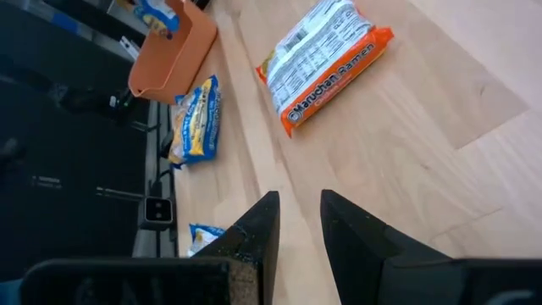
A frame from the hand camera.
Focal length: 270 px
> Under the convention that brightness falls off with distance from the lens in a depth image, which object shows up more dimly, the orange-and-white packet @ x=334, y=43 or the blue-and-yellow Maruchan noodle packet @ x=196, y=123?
The blue-and-yellow Maruchan noodle packet.
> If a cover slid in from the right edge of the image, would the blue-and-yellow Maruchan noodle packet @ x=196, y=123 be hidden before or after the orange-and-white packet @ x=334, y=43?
After.
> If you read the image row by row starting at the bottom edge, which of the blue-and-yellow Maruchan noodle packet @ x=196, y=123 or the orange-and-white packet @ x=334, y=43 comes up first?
The blue-and-yellow Maruchan noodle packet.
